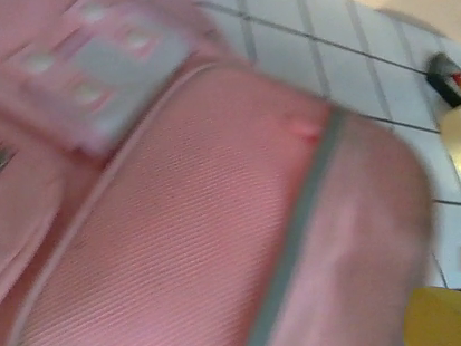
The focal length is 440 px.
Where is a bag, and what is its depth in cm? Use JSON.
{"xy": [237, 268], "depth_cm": 20.4}
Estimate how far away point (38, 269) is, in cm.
19.7
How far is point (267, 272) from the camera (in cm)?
20.6
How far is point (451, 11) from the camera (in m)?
0.665
